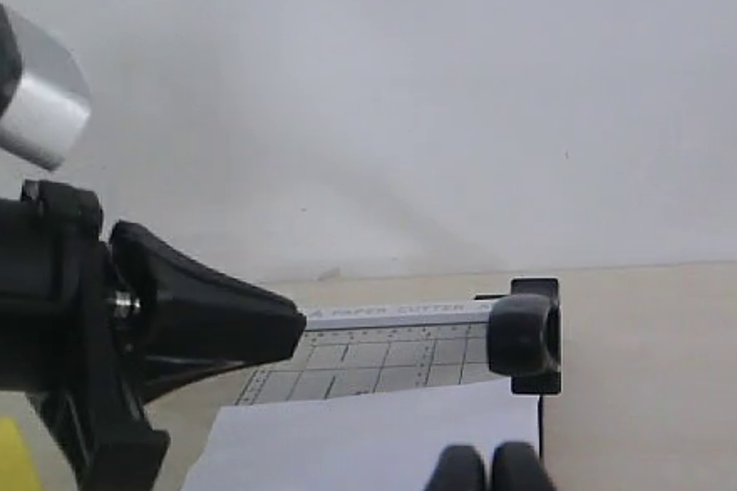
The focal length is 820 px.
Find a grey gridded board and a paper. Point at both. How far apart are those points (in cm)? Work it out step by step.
Grey gridded board: at (377, 349), depth ~ 52.8 cm
Paper: at (290, 463), depth ~ 42.8 cm
Offset across the image ~ 5.9 cm
Depth offset = 52.8 - 42.8 = 10.0 cm
Straight-line distance = sqrt(offset across the image**2 + depth offset**2) = sqrt(5.9**2 + 10.0**2) = 11.6 cm
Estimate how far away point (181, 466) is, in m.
0.500
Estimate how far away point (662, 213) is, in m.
0.666
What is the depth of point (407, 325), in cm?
54.9
